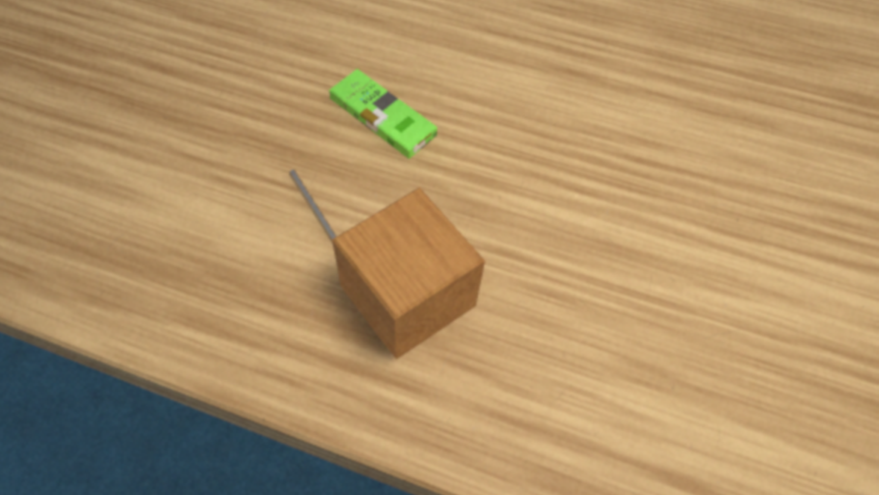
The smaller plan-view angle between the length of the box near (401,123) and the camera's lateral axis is 43 deg.
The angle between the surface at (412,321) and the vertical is 0 deg.
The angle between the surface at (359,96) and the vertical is 90 deg.
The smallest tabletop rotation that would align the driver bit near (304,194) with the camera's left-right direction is 58 deg.
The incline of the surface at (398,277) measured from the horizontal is 0 deg.
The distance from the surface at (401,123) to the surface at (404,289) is 13 cm.
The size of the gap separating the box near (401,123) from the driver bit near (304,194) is 5 cm.
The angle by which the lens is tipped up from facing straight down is 31 deg.
